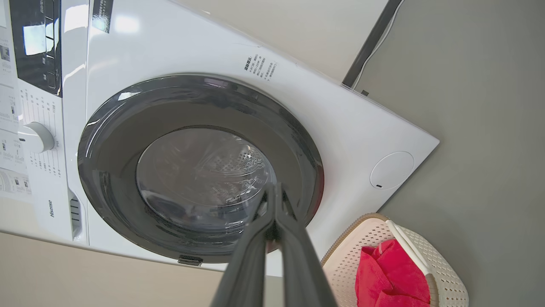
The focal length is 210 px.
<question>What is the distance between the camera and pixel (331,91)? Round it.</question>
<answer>Pixel (331,91) sits about 34 centimetres away.</answer>
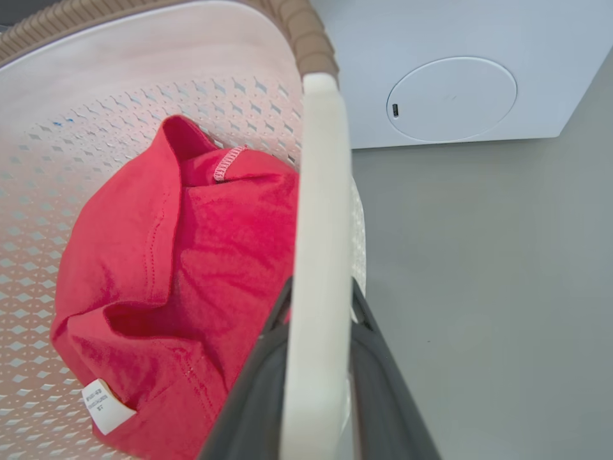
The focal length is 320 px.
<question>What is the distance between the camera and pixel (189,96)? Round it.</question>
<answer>Pixel (189,96) sits about 16 centimetres away.</answer>
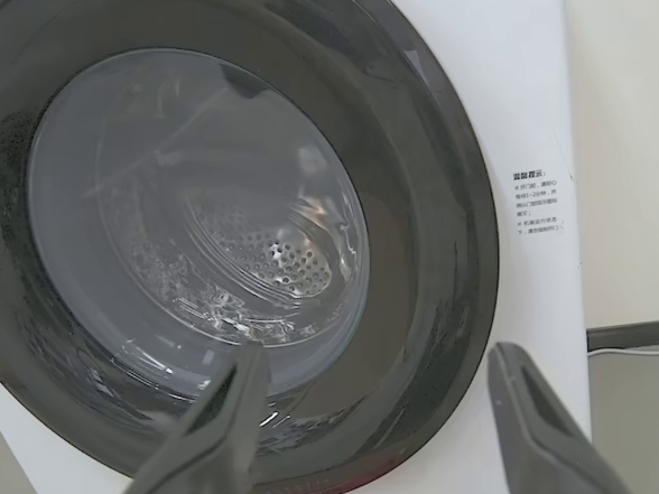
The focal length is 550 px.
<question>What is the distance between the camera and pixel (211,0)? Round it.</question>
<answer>Pixel (211,0) sits about 33 centimetres away.</answer>
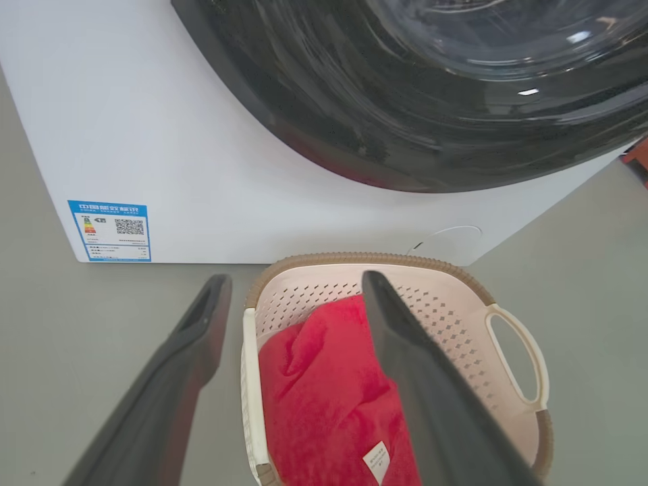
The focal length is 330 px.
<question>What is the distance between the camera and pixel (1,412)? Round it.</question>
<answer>Pixel (1,412) sits about 26 centimetres away.</answer>
